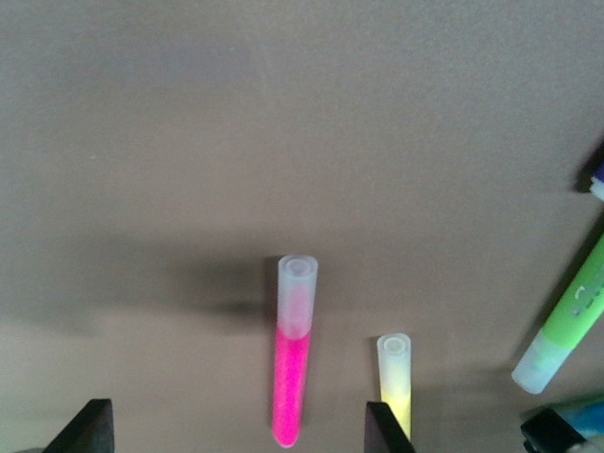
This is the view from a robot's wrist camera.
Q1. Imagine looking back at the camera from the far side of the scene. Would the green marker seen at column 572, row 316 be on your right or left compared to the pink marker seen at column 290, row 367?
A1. Left.

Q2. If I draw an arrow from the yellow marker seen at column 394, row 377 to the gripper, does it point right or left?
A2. Left.

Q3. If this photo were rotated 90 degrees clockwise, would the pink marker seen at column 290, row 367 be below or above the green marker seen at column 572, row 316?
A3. Above.

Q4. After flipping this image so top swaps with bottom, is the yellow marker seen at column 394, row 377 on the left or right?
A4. Right.

